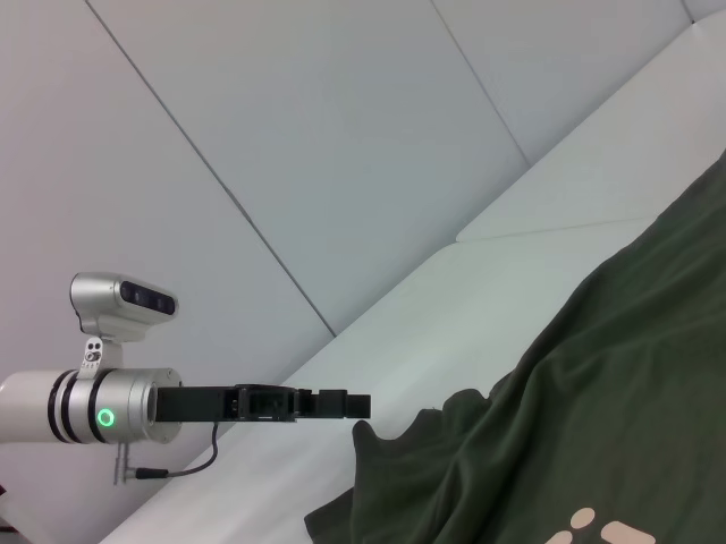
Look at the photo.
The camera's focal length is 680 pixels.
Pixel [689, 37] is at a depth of 1042 millimeters.
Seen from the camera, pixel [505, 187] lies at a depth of 988 millimeters.
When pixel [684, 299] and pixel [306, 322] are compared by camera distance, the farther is pixel [306, 322].
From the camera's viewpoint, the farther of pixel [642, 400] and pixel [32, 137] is pixel [32, 137].
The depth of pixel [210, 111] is 830 millimeters.
